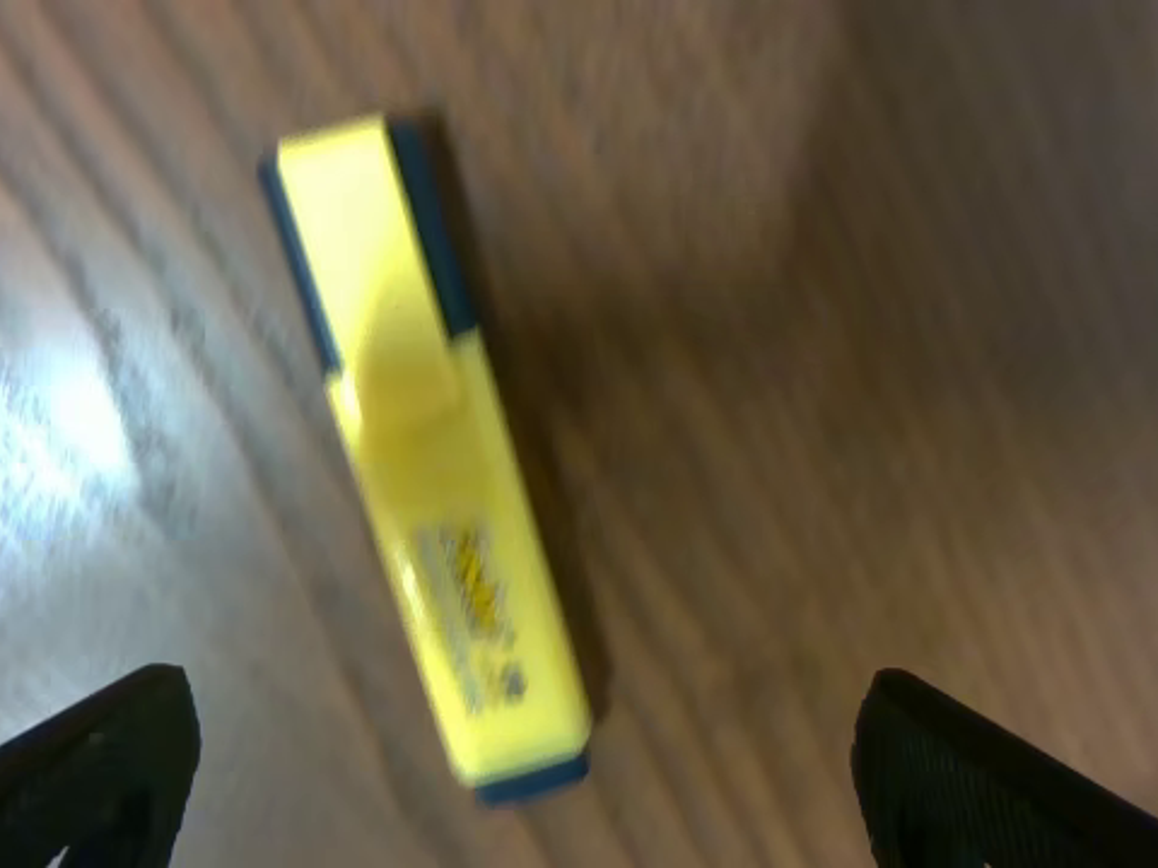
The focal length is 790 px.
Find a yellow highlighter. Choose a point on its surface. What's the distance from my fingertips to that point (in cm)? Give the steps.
Where the fingertips would meet: pixel (512, 712), depth: about 9.5 cm
Yellow highlighter: pixel (351, 172), depth: about 11.0 cm
Forward = object depth - fingertip depth = 11.0 - 9.5 = 1.5 cm
Right of the fingertips: about -2.3 cm
Down from the fingertips: about -7.1 cm
Total distance = sqrt(forward^2 + right^2 + down^2) = sqrt(1.5^2 + (-2.3)^2 + (-7.1)^2) = 7.6 cm
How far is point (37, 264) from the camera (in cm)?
12.3
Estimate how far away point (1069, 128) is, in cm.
13.4
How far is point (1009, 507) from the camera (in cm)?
15.1
